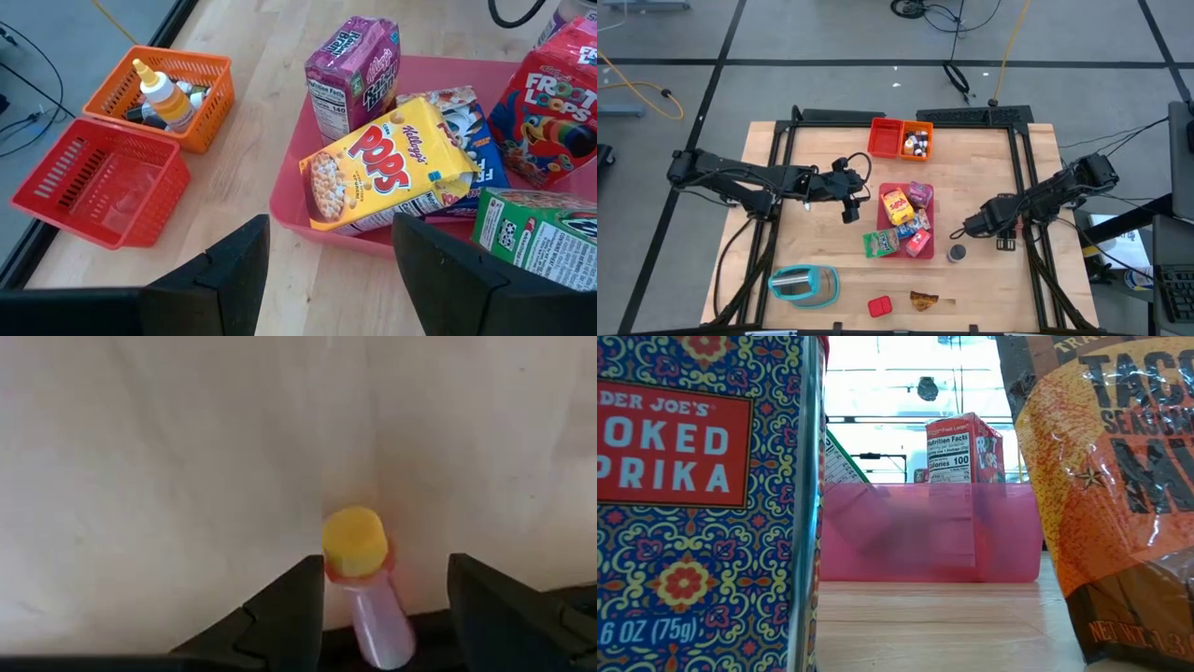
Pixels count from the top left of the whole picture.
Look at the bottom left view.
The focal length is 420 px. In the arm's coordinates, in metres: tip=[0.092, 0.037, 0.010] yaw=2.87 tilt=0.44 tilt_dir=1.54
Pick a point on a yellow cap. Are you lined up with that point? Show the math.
Yellow cap: at (355, 540)
Going straight down, the gripper lands at: (382, 558)
Error right in the image ≈ -0.007 m
Error up in the image ≈ 0.005 m
Image right, in the arm's axes = (cos(yaw), sin(yaw)) = (cos(2.87), sin(2.87)) = (-0.963, 0.268)
Image up, in the arm's axes = (-sin(yaw), cos(yaw)) = (-0.268, -0.963)
Move = error right * image right + error up * image up = -0.007 * (-0.963, 0.268) + 0.005 * (-0.268, -0.963) = (0.005, -0.007) m
New position = tip + move = (0.092, 0.037) + (0.005, -0.007) = (0.097, 0.030) m
Length of the move = sqrt(0.005^2 + (-0.007)^2) = 0.009 m
Lined up (within 0.02 m)? 0.009 < 0.02, so yes
